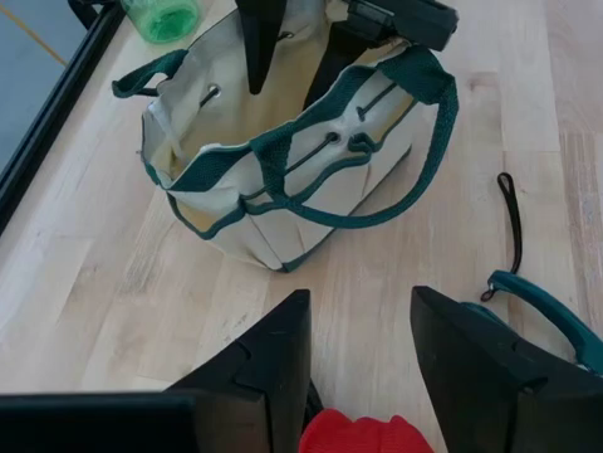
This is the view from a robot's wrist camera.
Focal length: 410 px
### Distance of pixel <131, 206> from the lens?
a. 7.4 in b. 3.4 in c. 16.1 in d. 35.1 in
c

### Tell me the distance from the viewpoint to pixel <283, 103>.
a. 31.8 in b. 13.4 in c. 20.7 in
b

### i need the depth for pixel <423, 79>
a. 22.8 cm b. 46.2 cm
a

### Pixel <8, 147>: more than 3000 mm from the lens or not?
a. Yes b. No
b

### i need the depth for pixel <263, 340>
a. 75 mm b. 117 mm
a

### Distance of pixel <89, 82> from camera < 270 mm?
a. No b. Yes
a

